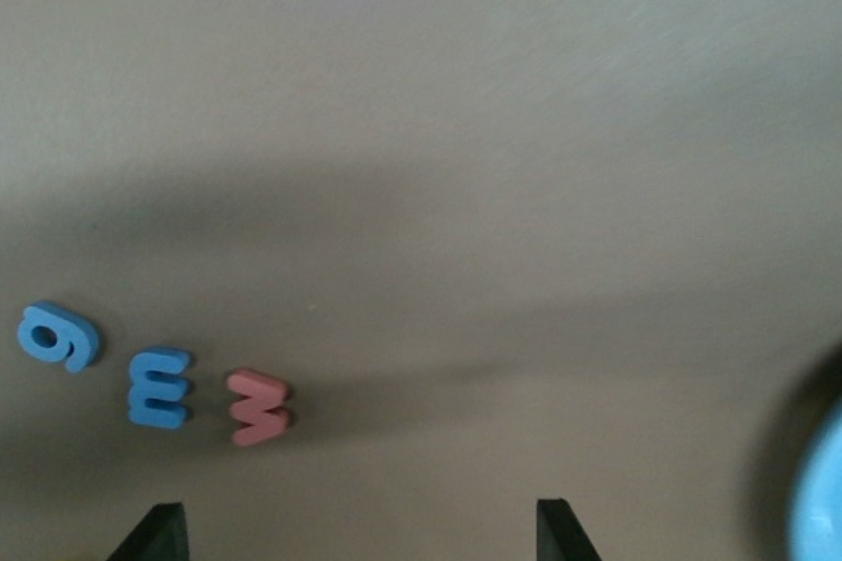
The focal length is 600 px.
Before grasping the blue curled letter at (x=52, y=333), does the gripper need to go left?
Yes
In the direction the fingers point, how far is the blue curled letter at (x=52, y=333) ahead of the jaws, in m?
0.114 m
